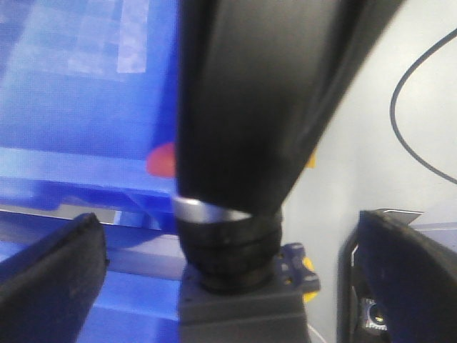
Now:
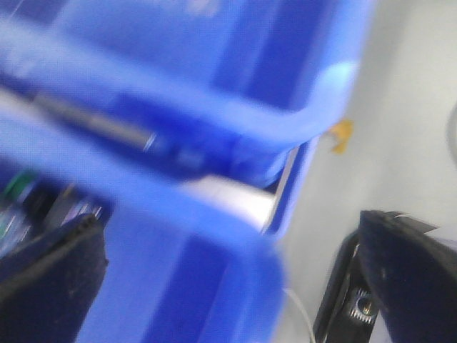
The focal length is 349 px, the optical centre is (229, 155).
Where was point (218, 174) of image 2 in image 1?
[175, 234]
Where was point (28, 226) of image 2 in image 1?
out of view
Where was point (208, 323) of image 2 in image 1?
out of view
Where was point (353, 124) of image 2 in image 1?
hidden
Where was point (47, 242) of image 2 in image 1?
on the gripper
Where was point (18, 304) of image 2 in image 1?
on the gripper
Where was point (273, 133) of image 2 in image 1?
hidden
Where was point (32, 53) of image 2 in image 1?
out of view
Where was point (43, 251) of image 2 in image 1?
on the gripper
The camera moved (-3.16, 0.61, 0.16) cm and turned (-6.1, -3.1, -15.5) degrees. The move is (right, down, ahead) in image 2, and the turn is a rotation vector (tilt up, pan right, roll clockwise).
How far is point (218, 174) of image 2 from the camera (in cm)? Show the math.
In image 1: (175, 234)
Lens distortion: small
Without the rotation = (175, 234) rotated by (6.1, 3.1, 15.5) degrees = (181, 181)
Shift in x = 181 − 218 = -37 px
Pixels from centre = 181 − 229 = -48 px
Depth = (focal length × move right − pixels from centre × move ahead) / shift = (349 × (-3.16) − (-48) × 0.16) / (-37) = (-1102.84 − (-7.68)) / (-37) = -1095.16 / (-37) = 29.6 cm
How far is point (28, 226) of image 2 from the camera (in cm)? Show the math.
In image 1: out of view, so can't triangulate
Depth ≈ 25.8 cm
